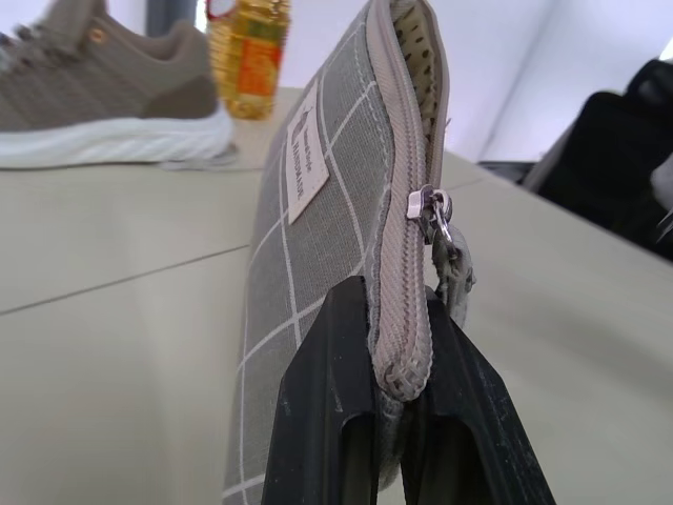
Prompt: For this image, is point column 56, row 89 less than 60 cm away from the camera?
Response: Yes

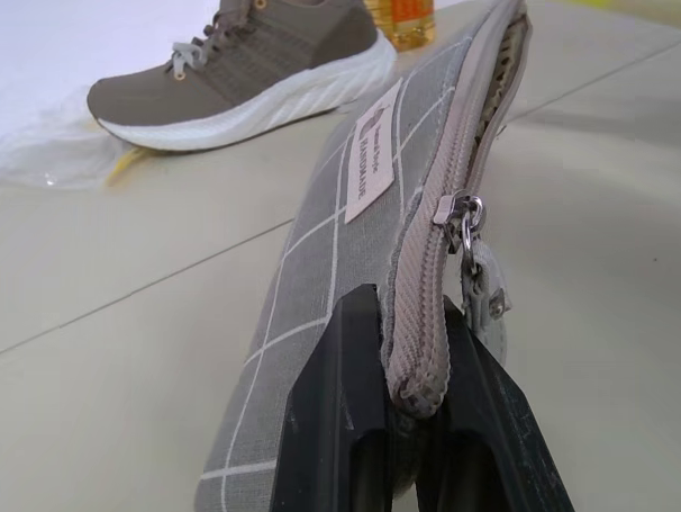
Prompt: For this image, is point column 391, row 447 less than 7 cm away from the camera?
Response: Yes

